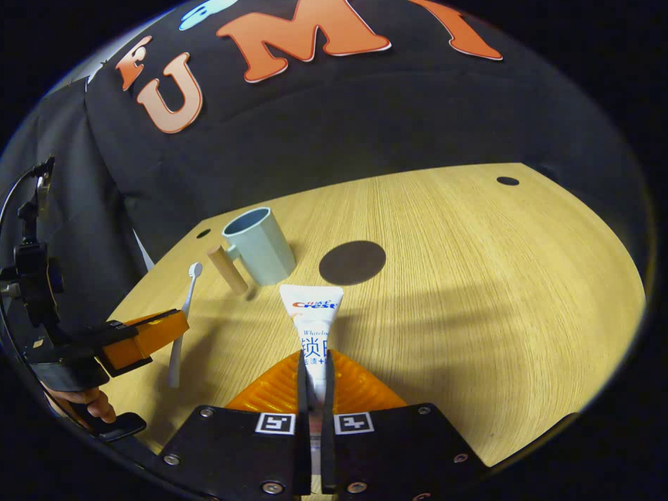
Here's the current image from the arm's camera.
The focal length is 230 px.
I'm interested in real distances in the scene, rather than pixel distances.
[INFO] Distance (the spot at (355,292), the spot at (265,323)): 12 centimetres
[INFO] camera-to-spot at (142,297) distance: 42 centimetres
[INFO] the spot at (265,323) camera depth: 26 centimetres
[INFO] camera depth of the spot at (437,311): 21 centimetres
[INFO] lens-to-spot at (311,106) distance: 42 centimetres
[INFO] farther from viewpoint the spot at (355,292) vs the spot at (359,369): the spot at (355,292)
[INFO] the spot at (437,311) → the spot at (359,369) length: 13 centimetres
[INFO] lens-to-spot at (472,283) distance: 22 centimetres
